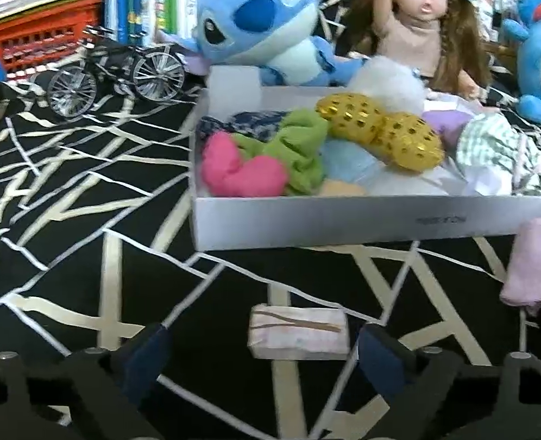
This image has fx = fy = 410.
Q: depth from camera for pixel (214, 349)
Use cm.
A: 17.3 cm from the camera.
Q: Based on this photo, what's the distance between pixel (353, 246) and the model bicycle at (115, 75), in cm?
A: Around 36.5 cm.
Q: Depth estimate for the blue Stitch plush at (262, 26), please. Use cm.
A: Its depth is about 39.4 cm.
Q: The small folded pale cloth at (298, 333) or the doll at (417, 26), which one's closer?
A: That's the small folded pale cloth.
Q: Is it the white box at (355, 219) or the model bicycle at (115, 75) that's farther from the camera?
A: The model bicycle is farther.
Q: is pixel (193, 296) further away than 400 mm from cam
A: nope
